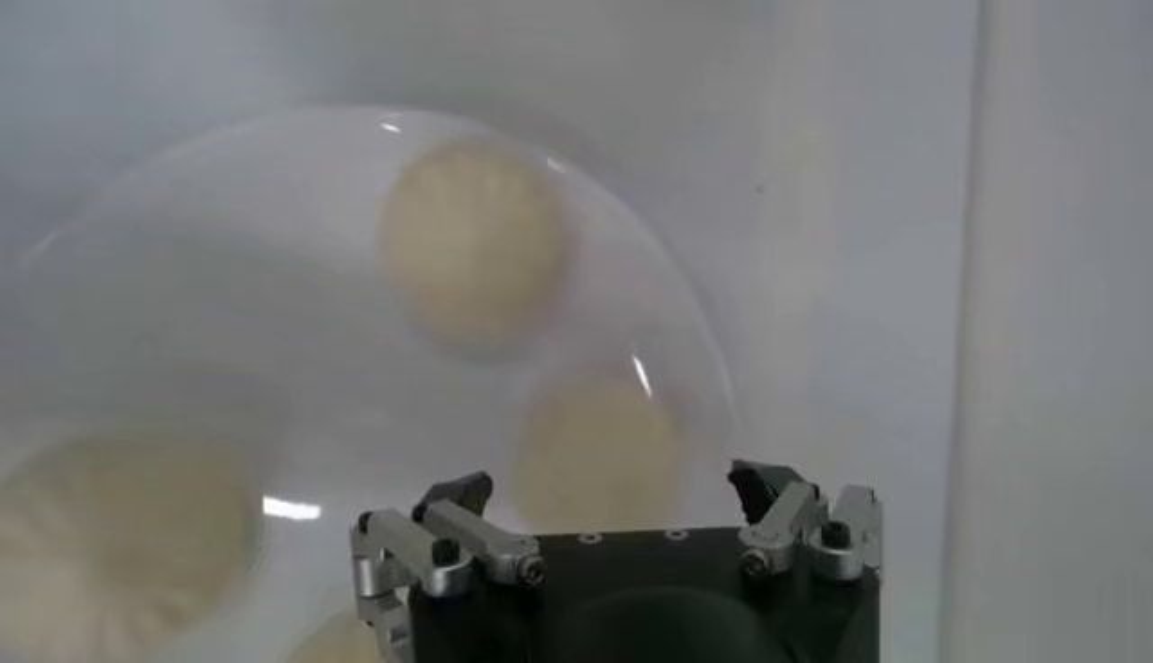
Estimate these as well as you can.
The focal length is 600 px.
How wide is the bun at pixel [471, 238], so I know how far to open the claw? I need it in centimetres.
8.5 cm.

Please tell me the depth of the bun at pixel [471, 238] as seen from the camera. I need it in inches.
11.0 in.

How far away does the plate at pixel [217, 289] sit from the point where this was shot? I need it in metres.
0.247 m.

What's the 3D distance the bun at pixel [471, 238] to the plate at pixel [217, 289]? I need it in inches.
4.3 in.

